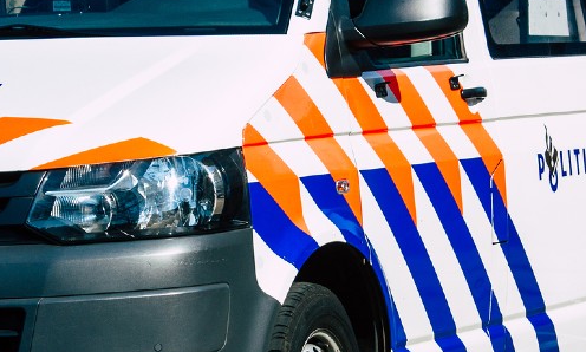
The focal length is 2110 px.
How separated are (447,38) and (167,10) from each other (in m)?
1.15

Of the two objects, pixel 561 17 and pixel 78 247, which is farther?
pixel 561 17

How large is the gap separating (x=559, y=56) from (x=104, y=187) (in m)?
3.07

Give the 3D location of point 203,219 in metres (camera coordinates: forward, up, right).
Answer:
(5.41, -0.11, -0.23)

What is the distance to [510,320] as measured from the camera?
23.9 ft

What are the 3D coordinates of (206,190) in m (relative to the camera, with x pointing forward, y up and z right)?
(5.43, -0.04, -0.22)

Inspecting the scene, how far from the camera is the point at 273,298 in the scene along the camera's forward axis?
18.4 ft

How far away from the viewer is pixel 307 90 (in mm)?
6016

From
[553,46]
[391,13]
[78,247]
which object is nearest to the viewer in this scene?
[78,247]

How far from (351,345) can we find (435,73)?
1118 millimetres

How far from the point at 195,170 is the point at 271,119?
0.42 metres

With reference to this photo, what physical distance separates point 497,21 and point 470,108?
539mm

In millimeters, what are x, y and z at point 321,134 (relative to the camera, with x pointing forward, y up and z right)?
(6066, 120, 83)

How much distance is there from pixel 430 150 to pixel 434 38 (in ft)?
1.69

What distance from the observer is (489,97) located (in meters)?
7.23

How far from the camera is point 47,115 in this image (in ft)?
17.9

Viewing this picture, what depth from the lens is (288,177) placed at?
5788 millimetres

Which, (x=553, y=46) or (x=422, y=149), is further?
(x=553, y=46)

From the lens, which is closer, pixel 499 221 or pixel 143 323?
pixel 143 323

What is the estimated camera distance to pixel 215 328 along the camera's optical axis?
213 inches

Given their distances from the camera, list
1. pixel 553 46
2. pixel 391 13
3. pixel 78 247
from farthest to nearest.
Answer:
pixel 553 46, pixel 391 13, pixel 78 247

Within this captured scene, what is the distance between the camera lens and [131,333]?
529cm

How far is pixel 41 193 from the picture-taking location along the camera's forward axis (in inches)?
208
